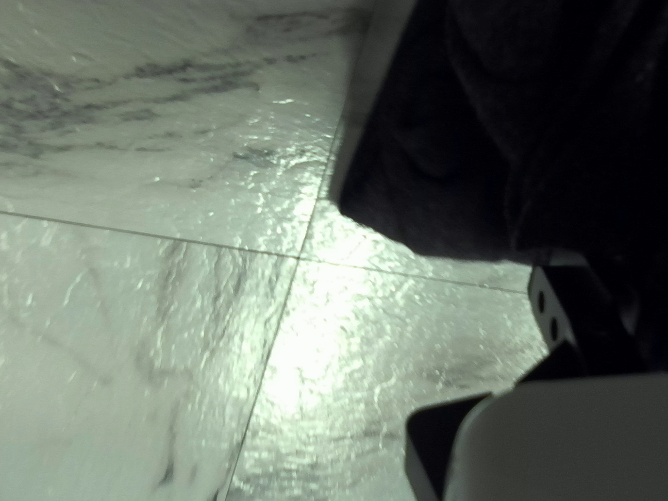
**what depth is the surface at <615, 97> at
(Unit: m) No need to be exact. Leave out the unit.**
0.12

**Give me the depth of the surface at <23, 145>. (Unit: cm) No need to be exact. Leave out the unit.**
17

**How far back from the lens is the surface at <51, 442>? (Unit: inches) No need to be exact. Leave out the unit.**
8

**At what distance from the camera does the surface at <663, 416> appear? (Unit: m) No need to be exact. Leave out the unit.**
0.07

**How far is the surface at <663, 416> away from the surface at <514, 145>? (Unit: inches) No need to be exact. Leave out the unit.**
3

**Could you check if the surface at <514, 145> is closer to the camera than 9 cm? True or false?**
false

